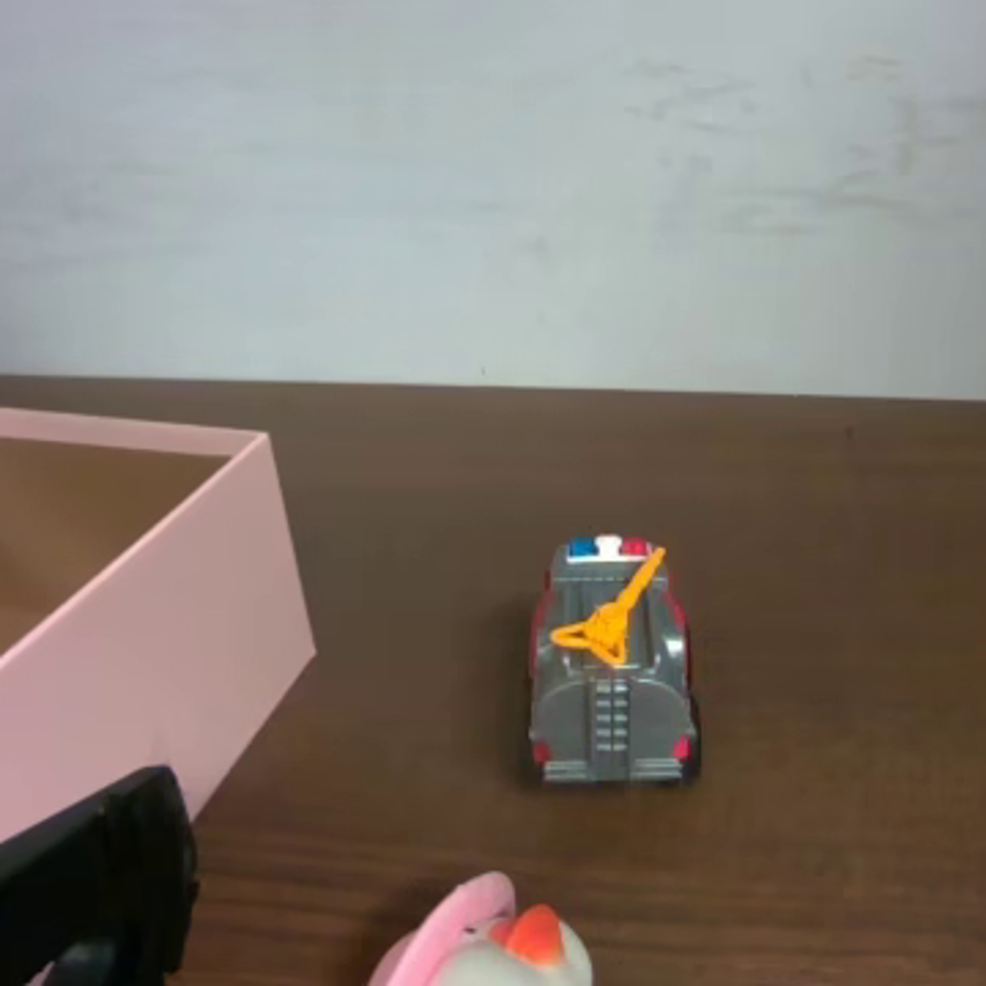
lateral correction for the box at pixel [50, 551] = left
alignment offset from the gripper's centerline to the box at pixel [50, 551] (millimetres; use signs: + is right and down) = [-232, 101]
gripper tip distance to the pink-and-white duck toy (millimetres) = 154
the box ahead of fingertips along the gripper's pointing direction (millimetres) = 243
